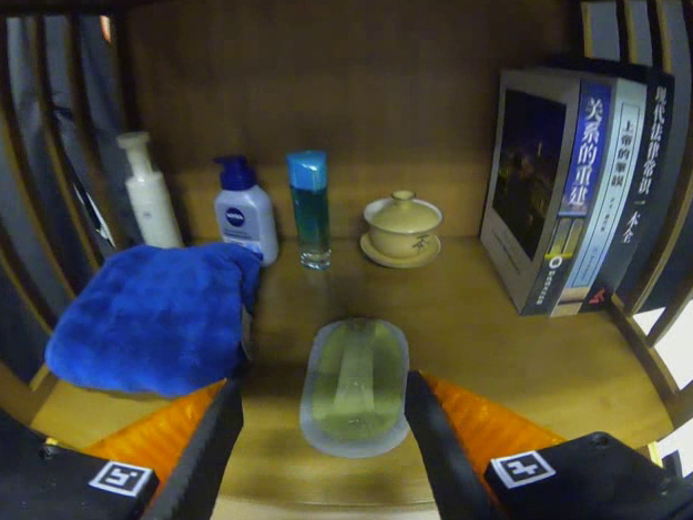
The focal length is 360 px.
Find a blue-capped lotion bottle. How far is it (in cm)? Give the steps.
Location: (245, 210)
Endpoints: (216, 217), (272, 207)
Apparent size = sqrt((272 - 216)^2 + (217 - 207)^2) = 57 px
Actual size ≈ 6.3 cm
Depth = focal length * actual size / apparent size = 360 * 6.3 / 57 = 39.8 cm
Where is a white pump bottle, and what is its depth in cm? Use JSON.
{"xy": [152, 193], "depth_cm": 37.8}
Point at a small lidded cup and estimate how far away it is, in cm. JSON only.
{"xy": [401, 227], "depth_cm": 34.6}
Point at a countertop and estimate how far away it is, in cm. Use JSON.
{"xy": [490, 326], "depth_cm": 26.6}
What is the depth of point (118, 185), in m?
0.38
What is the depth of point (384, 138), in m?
0.37
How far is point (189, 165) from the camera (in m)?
0.42
